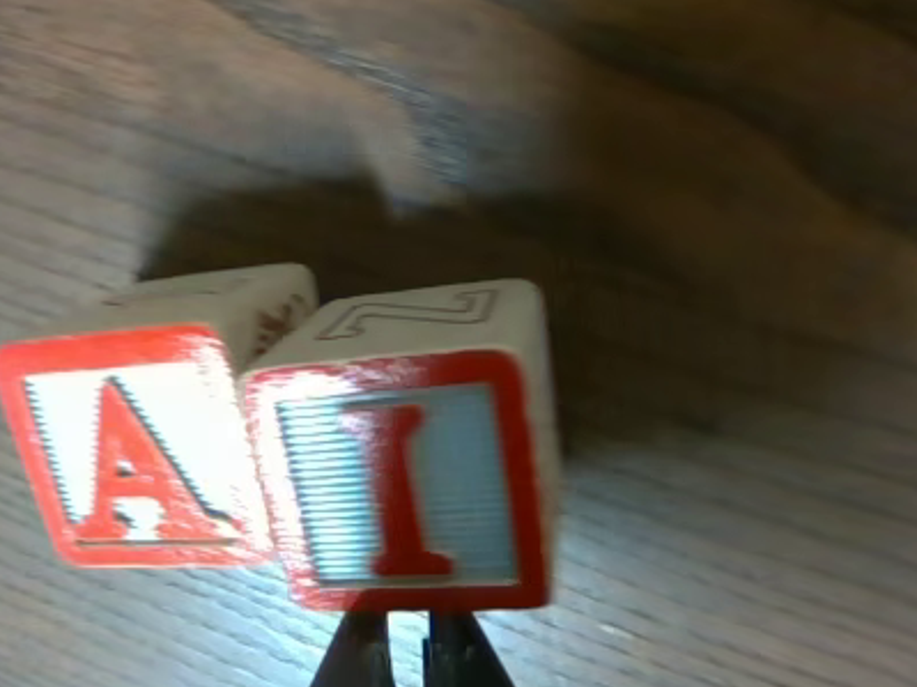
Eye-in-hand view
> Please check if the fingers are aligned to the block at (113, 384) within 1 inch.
No.
